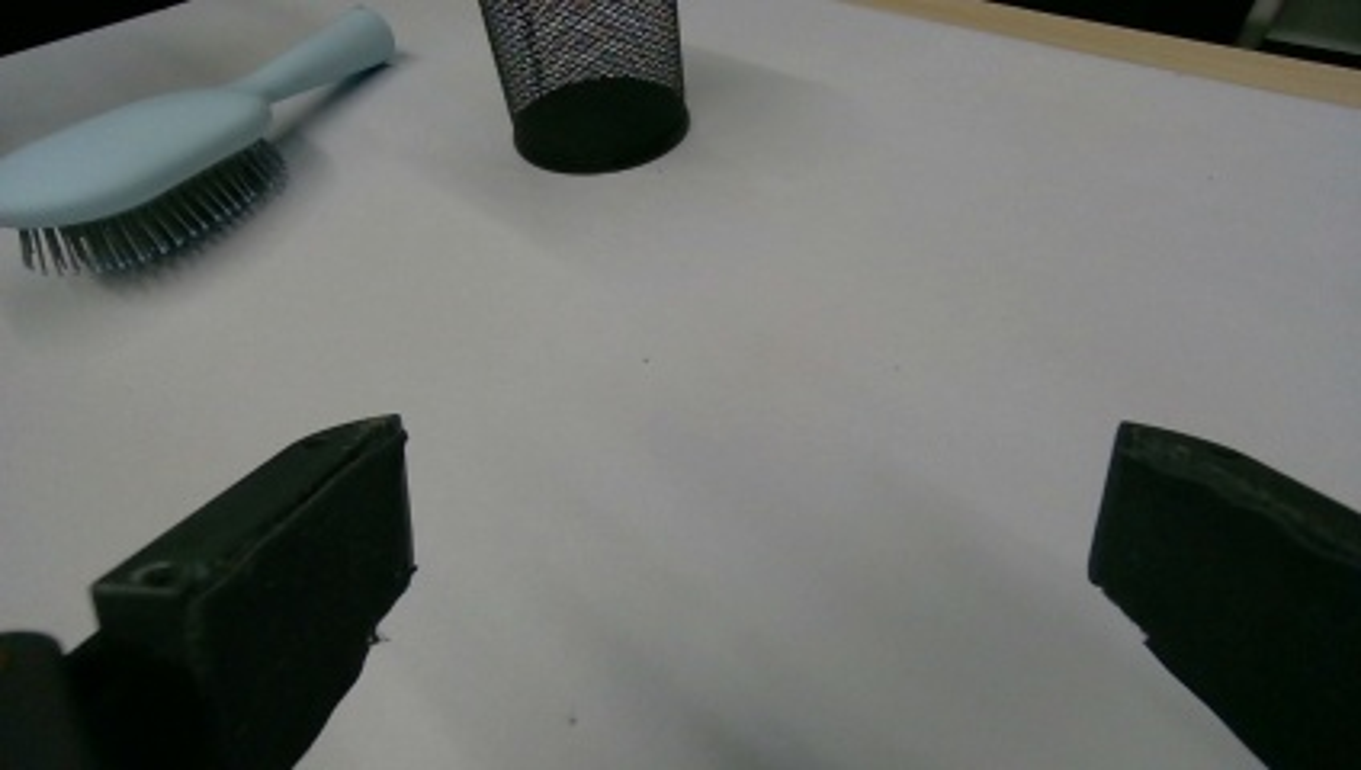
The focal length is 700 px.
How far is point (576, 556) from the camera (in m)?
0.180
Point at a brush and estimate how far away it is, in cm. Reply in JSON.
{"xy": [139, 184], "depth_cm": 26.2}
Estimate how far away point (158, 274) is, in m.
0.283
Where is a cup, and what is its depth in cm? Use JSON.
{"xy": [589, 52], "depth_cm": 27.6}
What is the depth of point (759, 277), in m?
0.246
